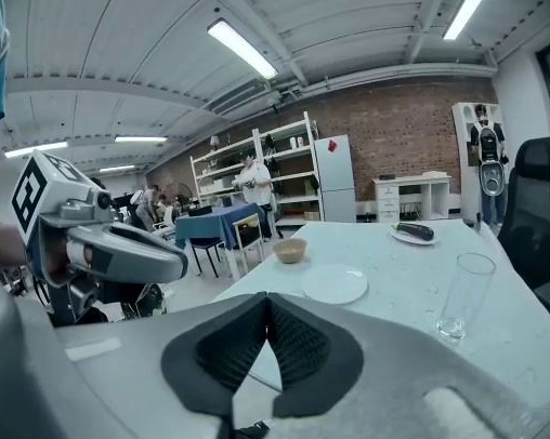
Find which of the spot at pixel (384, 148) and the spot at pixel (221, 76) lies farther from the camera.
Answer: The spot at pixel (384, 148).
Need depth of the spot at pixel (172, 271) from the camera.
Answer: 0.12 metres.
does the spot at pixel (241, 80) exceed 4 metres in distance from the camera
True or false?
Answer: False.
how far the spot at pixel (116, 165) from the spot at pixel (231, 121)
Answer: 4.12 metres.
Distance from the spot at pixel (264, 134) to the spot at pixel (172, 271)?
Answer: 3.00 metres.
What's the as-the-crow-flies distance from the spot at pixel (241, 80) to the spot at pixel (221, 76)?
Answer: 0.38 metres.
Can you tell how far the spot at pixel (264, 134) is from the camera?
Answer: 2.68 metres.
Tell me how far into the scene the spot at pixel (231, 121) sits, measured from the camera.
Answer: 3.47 metres.
